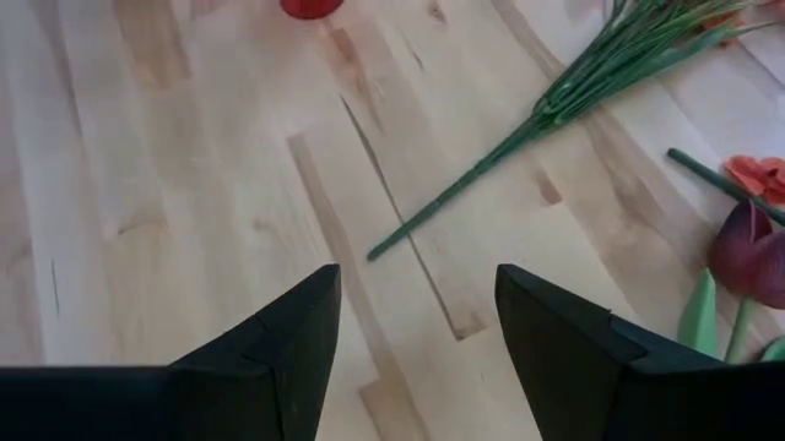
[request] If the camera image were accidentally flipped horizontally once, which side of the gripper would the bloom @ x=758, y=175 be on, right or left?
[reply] left
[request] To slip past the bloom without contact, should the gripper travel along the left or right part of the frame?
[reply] left
